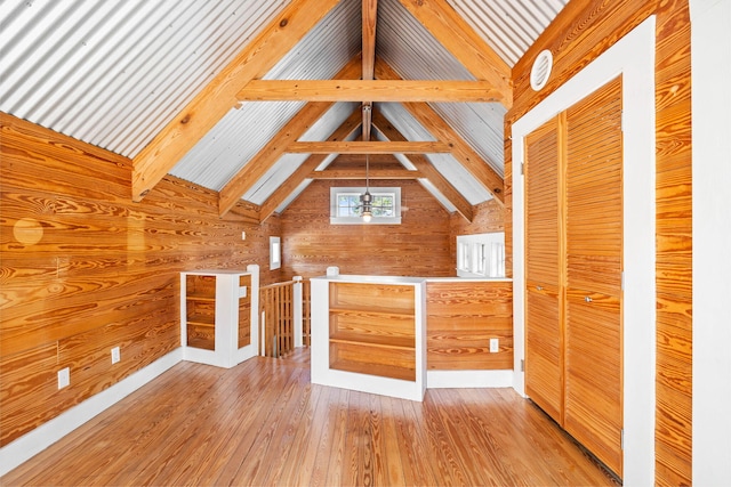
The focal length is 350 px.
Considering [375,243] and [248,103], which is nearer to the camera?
[248,103]

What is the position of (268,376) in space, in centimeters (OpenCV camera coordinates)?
(-95, 131, 342)

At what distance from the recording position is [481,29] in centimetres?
290

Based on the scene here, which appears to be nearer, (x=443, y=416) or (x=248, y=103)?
(x=443, y=416)

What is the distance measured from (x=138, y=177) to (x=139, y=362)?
1689 millimetres

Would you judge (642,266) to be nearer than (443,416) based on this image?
Yes

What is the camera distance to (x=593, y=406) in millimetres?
2041

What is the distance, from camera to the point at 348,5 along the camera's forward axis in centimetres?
355

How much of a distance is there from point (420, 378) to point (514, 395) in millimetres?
811

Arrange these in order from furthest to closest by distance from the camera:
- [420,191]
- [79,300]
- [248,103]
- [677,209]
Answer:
[420,191]
[248,103]
[79,300]
[677,209]

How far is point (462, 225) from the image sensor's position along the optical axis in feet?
22.5

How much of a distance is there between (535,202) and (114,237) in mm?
3391

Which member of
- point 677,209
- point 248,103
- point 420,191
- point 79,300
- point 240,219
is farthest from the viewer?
point 420,191

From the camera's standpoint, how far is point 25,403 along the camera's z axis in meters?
2.16

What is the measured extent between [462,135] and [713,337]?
3515 mm

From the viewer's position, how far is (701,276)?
1.35 metres

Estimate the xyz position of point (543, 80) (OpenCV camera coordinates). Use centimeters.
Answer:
(127, -117, 250)

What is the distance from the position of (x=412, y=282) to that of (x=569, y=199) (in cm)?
129

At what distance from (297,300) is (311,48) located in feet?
14.6

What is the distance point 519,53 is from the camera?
2.86 m

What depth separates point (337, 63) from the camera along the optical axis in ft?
14.7

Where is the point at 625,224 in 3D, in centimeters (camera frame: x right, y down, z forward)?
(131, -10, 175)

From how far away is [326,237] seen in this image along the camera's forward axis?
25.2 feet
